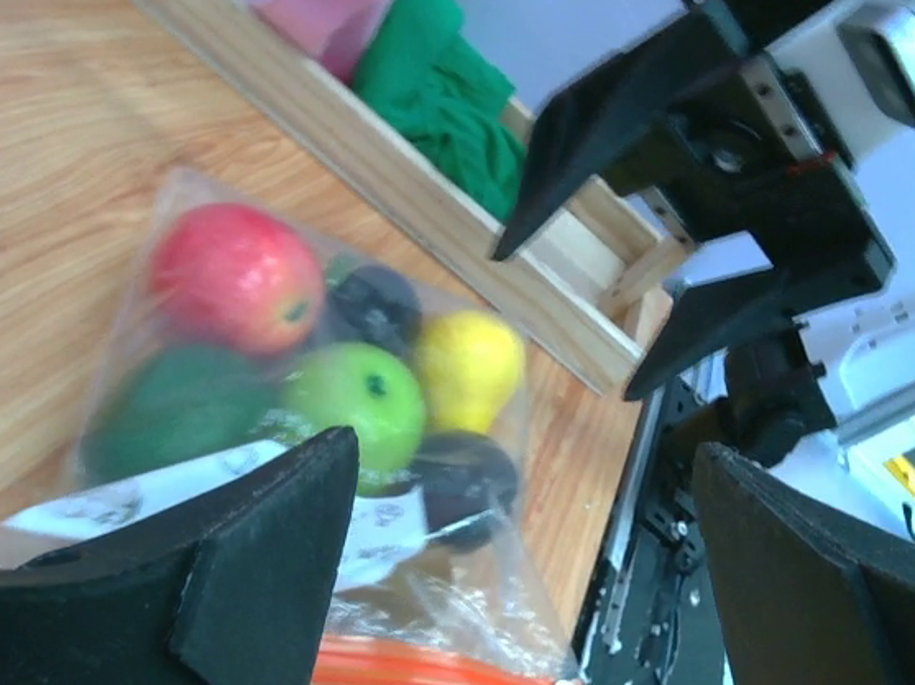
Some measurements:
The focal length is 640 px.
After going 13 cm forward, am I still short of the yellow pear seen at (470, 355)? Yes.
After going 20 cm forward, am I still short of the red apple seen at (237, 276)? No.
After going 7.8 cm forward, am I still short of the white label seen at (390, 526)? No.
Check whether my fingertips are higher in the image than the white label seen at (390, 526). Yes.
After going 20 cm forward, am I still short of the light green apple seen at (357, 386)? No.
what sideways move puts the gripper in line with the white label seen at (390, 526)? Best guess: 5.4 cm left.
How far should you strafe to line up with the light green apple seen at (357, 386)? My estimate is 8.1 cm left.
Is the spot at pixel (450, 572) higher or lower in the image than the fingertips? The spot at pixel (450, 572) is lower in the image.
